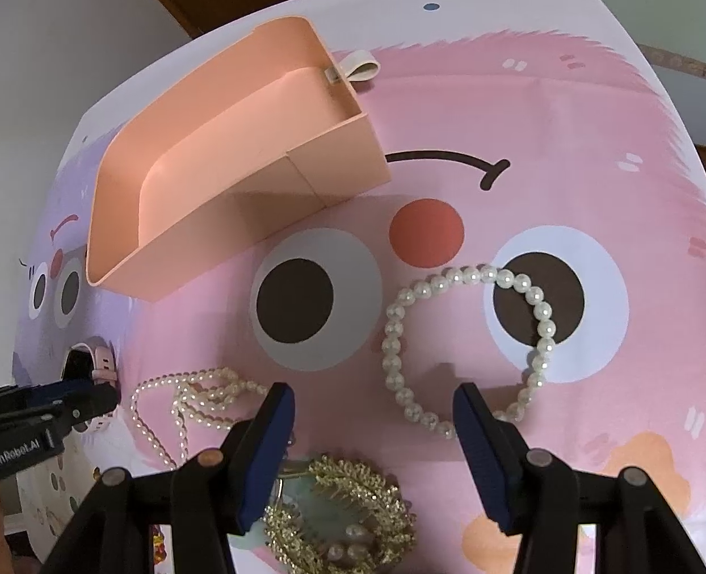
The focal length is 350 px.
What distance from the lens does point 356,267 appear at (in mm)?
159

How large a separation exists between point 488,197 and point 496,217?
0.011 meters

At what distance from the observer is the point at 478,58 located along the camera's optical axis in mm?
173

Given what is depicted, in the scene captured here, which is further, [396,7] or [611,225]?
[396,7]

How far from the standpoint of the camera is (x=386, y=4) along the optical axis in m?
0.214

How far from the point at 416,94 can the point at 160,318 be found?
0.665 feet

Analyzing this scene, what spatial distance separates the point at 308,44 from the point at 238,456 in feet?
0.729

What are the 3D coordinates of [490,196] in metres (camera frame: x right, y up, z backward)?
(0.063, 0.042, -0.149)

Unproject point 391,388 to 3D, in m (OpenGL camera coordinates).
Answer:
(0.016, -0.042, -0.139)

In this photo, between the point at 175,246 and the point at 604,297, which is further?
the point at 175,246

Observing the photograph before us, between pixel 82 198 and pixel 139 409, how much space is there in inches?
9.89

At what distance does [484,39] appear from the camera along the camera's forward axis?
0.580ft

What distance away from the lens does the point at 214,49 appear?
0.268 m

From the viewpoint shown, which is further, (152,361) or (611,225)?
(152,361)

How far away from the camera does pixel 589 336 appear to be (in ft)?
0.391

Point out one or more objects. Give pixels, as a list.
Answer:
- pearl bracelet [462, 345]

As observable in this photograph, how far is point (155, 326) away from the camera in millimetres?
190

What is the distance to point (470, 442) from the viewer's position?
0.275 feet
